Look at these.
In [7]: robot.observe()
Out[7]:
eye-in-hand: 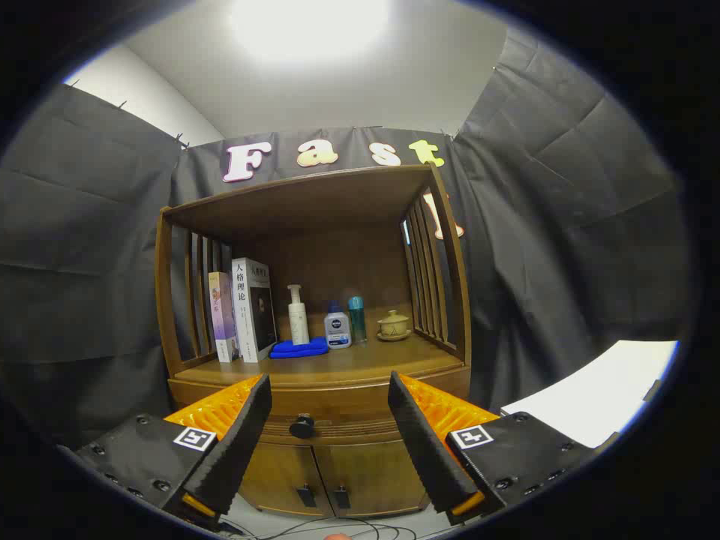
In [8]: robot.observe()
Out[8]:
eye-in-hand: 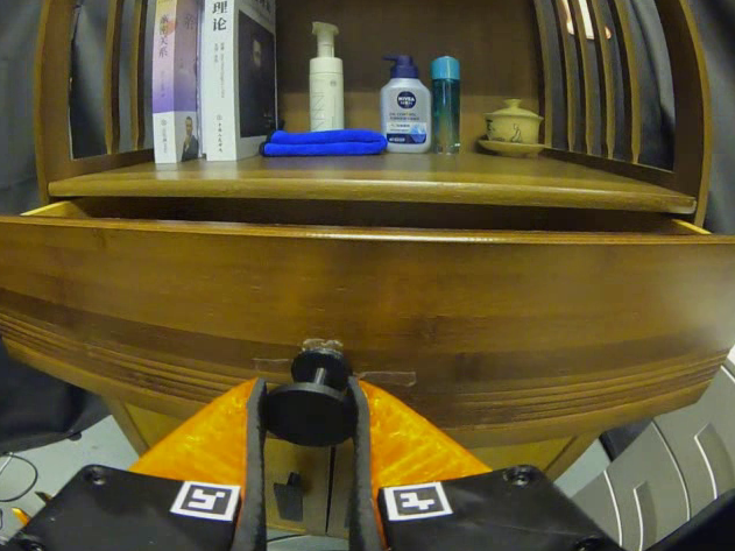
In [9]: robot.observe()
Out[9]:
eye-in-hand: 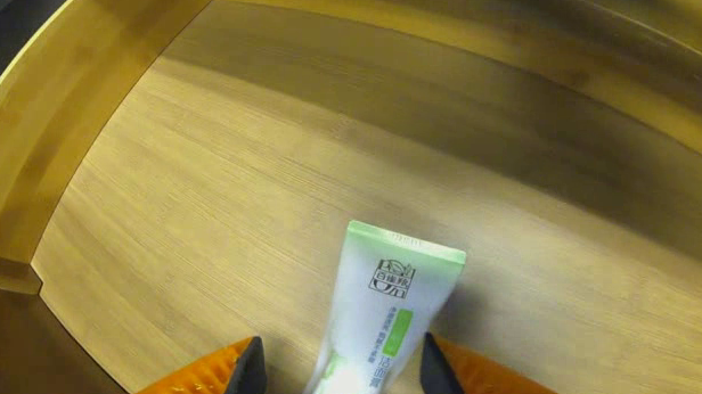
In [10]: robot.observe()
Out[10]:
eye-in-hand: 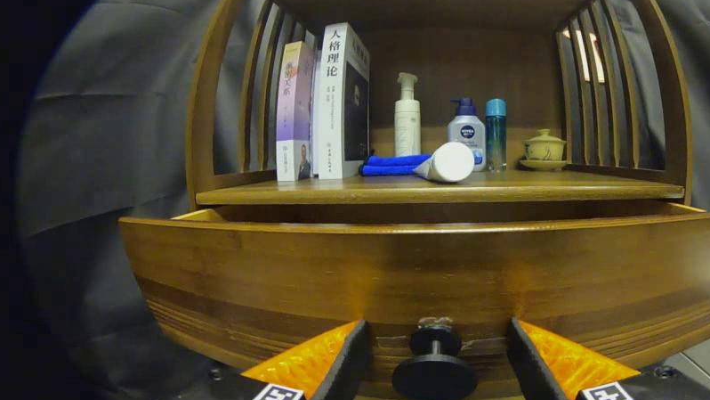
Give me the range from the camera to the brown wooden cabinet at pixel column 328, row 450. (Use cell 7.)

I'd say 31.6 centimeters.

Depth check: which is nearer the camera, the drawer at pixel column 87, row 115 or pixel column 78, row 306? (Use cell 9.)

Pixel column 78, row 306.

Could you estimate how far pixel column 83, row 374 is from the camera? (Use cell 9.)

Pixel column 83, row 374 sits about 15.2 centimeters away.

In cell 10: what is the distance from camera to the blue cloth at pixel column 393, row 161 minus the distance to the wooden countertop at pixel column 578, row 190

It's 22.4 centimeters deeper.

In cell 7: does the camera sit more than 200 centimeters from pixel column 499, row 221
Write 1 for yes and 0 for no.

0

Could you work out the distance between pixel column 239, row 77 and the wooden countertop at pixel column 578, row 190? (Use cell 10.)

Estimated: 95.6 centimeters.

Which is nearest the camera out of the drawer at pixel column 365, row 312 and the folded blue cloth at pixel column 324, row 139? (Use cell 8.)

the drawer

